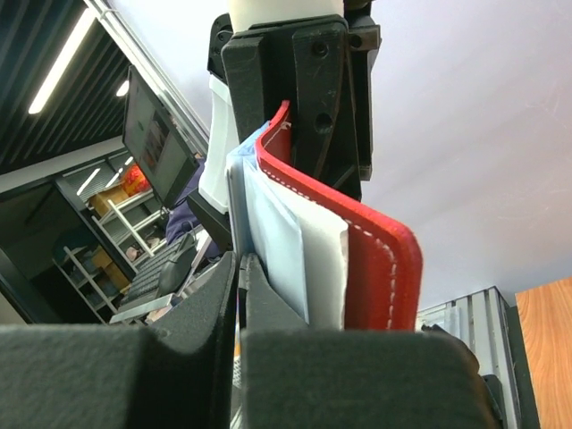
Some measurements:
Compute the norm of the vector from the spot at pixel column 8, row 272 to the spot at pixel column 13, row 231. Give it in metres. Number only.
0.66
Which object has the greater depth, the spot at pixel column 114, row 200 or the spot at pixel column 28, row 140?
spot at pixel column 114, row 200
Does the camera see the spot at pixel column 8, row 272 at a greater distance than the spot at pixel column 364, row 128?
Yes
